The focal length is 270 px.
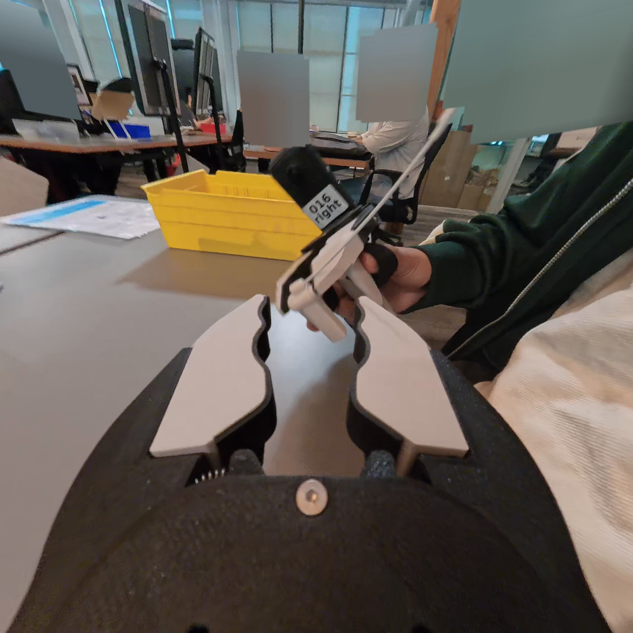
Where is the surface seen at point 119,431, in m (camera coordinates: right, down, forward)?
(-0.049, 0.028, 0.066)

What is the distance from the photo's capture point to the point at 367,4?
462.8cm

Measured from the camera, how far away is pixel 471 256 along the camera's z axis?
1.049 ft

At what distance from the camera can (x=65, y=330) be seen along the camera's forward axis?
0.939 feet

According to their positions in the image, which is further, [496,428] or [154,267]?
[154,267]

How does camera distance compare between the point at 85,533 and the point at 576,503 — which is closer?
the point at 85,533

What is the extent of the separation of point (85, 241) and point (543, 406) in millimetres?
691

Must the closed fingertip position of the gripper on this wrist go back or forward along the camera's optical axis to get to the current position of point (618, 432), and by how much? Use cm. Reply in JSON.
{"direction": "forward", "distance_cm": 2.6}

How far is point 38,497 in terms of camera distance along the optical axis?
16.3cm

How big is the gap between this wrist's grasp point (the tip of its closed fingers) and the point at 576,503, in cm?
21.7

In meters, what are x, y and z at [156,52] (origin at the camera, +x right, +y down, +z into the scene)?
(-0.591, -0.977, 0.983)

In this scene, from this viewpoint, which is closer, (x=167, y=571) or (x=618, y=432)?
(x=167, y=571)

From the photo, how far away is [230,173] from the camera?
572 mm

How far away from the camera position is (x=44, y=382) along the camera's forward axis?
23.1 centimetres

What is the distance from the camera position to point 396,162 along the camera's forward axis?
182.8cm

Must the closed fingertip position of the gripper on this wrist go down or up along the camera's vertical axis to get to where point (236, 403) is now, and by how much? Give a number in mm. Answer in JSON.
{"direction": "down", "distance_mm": 33}

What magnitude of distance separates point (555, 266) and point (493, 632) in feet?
1.023

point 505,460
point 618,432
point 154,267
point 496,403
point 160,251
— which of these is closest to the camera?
point 505,460

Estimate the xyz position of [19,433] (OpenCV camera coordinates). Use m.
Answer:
(-0.217, 0.085, 0.194)

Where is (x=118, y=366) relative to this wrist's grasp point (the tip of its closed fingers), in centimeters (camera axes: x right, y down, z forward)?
(-18.6, 5.7, 10.7)

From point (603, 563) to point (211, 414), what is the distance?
239 millimetres

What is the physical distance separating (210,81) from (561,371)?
1797mm

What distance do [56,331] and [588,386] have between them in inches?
19.50

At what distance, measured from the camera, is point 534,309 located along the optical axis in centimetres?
28.2

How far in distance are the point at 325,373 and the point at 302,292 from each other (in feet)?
0.414

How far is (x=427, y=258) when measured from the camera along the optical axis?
29.5cm

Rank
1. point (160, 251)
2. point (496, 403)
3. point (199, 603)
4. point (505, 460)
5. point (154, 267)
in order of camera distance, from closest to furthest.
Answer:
point (199, 603)
point (505, 460)
point (496, 403)
point (154, 267)
point (160, 251)
